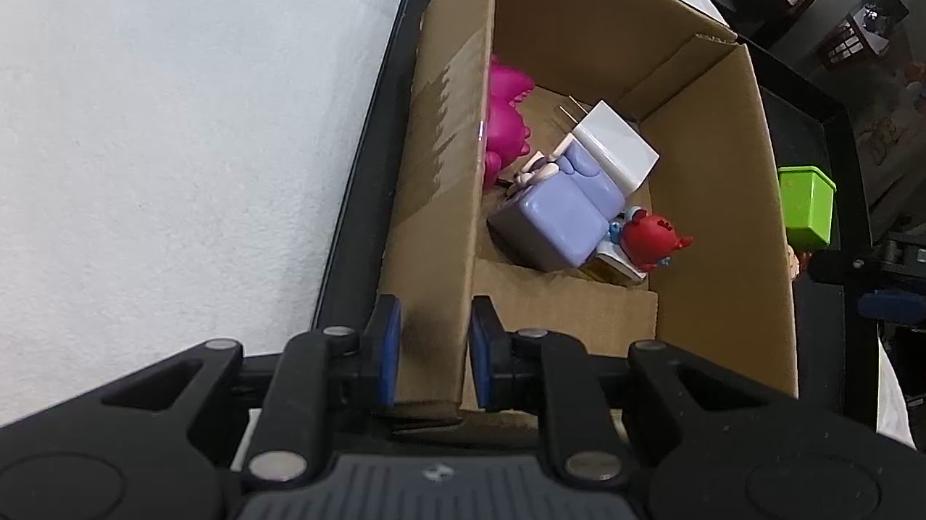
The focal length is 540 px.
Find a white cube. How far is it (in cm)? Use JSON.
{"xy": [620, 143], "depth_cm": 27.7}
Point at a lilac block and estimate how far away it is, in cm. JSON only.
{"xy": [551, 215], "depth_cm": 22.1}
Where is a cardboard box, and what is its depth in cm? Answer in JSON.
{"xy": [718, 146], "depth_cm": 25.0}
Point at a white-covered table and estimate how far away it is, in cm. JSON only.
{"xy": [116, 22], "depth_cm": 24.2}
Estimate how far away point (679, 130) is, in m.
0.282
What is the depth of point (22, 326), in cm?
17.0
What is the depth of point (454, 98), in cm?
18.0
